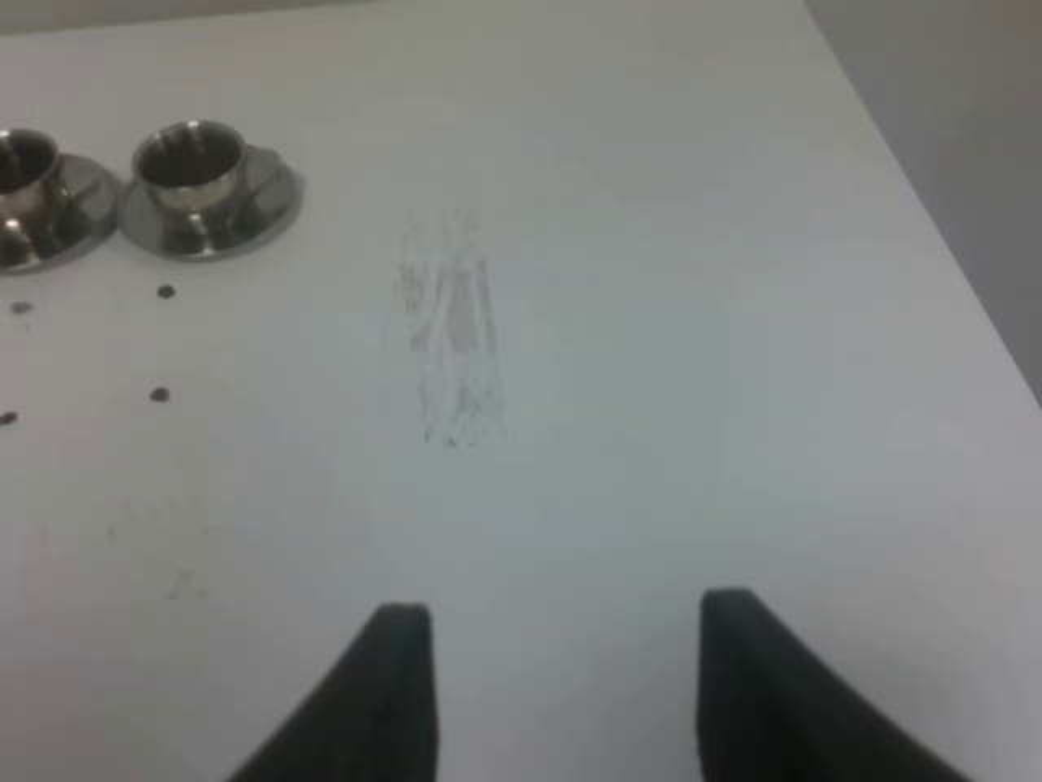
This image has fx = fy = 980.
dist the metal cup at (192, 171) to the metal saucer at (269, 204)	1.8 inches
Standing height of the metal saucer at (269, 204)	0.9 inches
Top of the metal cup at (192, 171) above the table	1.5 inches
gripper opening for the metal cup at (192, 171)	2.2 inches
